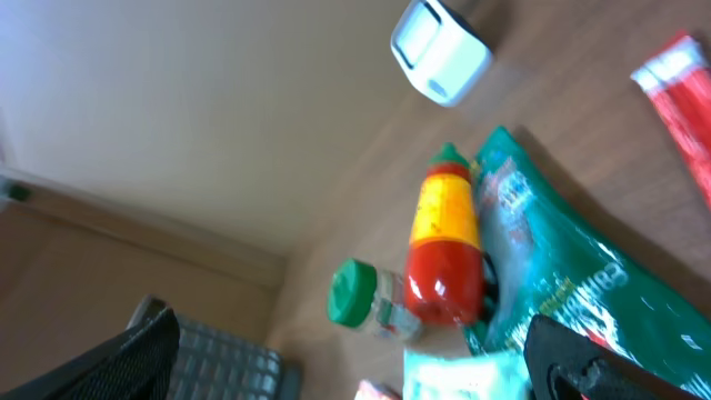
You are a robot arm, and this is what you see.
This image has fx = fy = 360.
**Question:** Before grasping the red packet at pixel <672, 78>, should you move the gripper right? Yes or no?
**Answer:** Yes.

**Question:** Let me know the depth of the red packet at pixel <672, 78>.
**Answer:** The red packet at pixel <672, 78> sits about 21 centimetres away.

**Question:** In the gripper's own coordinates, how far up or down is the red packet at pixel <672, 78> from its approach axis?
**Answer:** A correction of 5 centimetres up.

